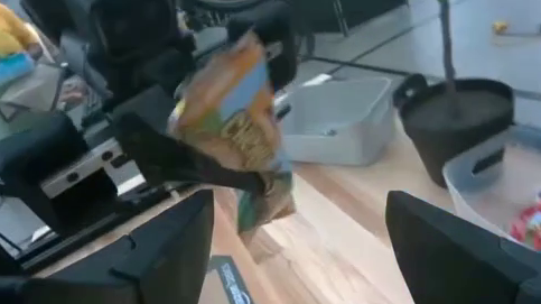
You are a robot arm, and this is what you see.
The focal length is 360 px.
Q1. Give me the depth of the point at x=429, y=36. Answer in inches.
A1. 136.1 in

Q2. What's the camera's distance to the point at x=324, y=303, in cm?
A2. 37.9 cm

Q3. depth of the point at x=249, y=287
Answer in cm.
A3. 43.3 cm

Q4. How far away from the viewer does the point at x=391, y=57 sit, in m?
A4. 3.340 m

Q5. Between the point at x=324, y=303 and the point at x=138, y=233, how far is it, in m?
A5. 0.344 m

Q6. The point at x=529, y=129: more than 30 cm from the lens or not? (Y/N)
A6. Y

